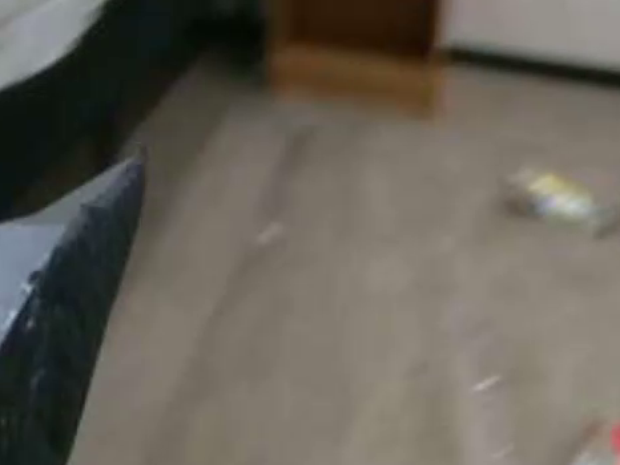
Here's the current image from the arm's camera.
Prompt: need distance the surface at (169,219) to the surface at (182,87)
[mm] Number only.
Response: 507

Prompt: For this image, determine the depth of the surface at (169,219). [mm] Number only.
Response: 1078

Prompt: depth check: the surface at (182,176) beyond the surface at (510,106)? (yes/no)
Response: no

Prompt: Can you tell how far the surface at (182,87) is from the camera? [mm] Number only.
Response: 1520

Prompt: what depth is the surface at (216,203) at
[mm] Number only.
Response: 1127

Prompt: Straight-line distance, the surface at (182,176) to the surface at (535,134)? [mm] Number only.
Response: 811

